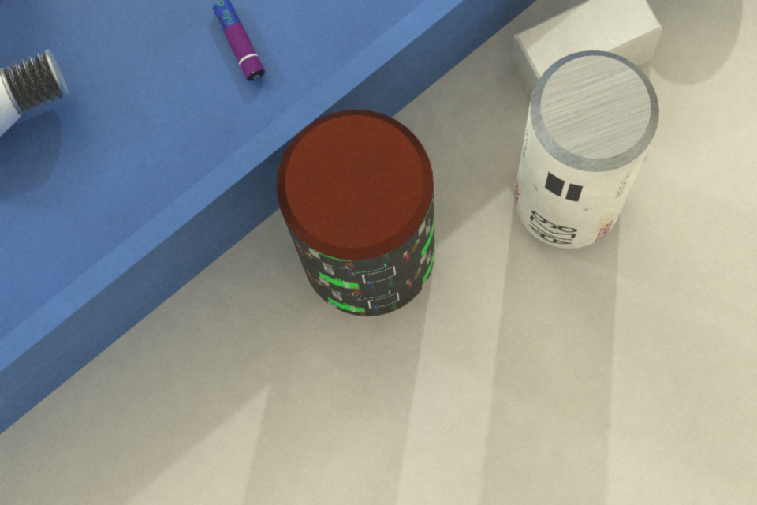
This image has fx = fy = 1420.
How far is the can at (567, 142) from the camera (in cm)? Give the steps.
Physical size ≈ 5.2 cm
Edge pixels: (526, 124), (636, 173)
Size in pixels = √((636 − 526)² + (173 − 124)²) = 120 px
Distance from the camera = focal length × physical size ÷ size in pixels = 1420 × 5.2 ÷ 120 = 61.5 cm
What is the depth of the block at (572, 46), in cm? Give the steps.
Physical size ≈ 7.7 cm
Edge pixels: (511, 67), (656, 18)
Size in pixels = √((656 − 511)² + (67 − 18)²) = 153 px
Distance from the camera = focal length × physical size ÷ size in pixels = 1420 × 7.7 ÷ 153 = 71.5 cm
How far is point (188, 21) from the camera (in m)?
0.74
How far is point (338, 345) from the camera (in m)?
0.70
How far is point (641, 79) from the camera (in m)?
0.58
